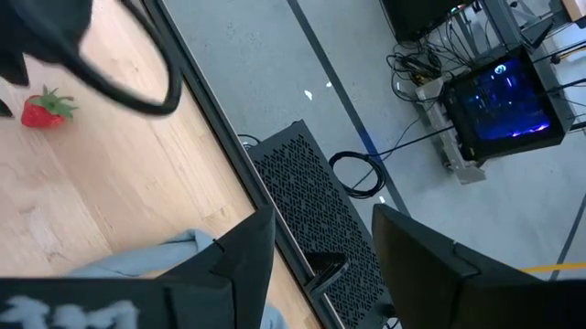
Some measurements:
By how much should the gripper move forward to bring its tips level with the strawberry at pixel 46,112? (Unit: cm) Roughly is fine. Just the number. 19
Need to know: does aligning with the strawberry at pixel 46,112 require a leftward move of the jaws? Yes
